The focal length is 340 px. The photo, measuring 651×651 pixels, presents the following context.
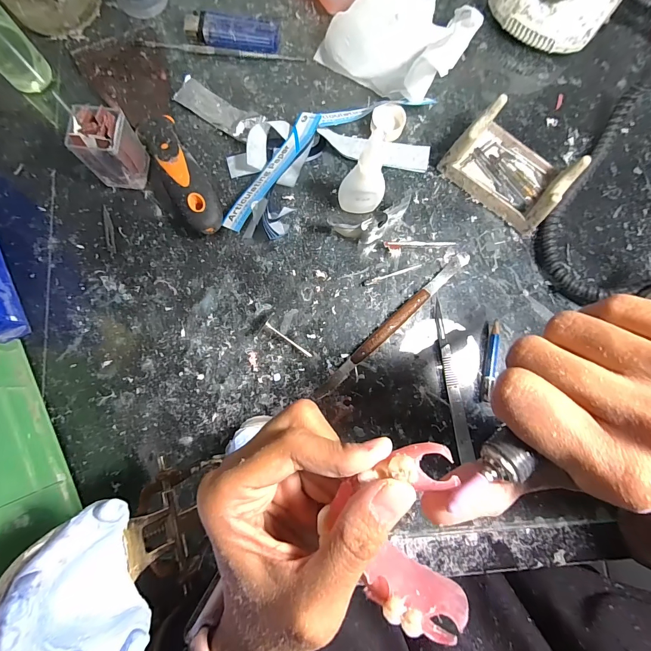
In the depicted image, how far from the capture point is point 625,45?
13.23 inches

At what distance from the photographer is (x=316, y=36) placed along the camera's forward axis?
316mm

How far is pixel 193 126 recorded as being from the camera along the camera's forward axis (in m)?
0.30

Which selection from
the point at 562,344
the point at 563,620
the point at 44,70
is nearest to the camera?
the point at 562,344

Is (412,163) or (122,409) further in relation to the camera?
(412,163)

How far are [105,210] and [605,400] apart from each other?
34.4cm

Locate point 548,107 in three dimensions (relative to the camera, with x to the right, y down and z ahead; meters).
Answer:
(0.209, -0.205, 0.319)

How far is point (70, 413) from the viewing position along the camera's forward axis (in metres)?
0.26

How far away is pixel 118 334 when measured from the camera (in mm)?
270

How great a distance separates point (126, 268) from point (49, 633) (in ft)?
0.74

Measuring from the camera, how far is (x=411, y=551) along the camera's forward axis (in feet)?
0.85

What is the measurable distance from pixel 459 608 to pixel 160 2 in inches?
18.86

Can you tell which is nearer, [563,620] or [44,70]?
[563,620]

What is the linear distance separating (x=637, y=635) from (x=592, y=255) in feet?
0.90

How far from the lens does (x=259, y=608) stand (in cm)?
13.3

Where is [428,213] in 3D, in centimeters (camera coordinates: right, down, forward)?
(9.0, -9.8, 29.8)

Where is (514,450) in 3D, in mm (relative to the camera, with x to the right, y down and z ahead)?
(67, 45, 122)

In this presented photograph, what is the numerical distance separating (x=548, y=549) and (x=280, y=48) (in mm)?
482

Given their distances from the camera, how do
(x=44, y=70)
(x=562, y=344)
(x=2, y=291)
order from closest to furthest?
(x=562, y=344) < (x=2, y=291) < (x=44, y=70)

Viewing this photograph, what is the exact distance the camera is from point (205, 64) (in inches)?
12.15

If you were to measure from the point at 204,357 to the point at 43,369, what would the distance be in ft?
0.41

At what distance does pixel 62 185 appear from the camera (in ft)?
0.94
